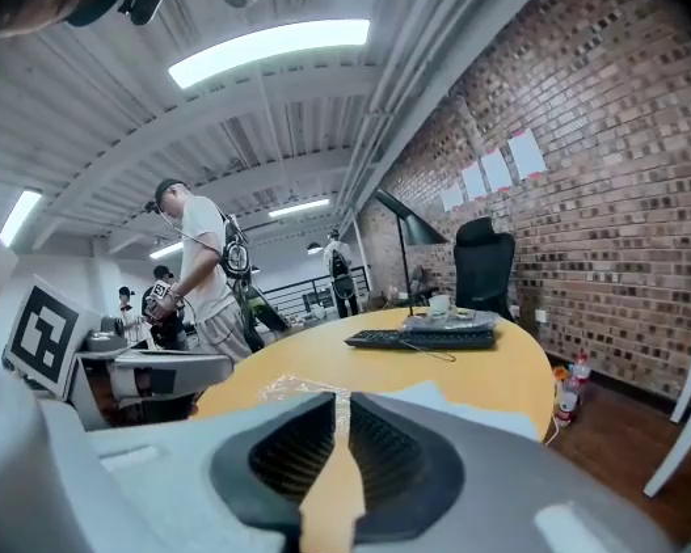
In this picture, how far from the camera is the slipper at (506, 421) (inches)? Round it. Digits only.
7

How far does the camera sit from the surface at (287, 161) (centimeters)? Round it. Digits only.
290

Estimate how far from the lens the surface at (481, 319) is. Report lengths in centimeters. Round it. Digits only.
45

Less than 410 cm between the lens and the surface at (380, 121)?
yes

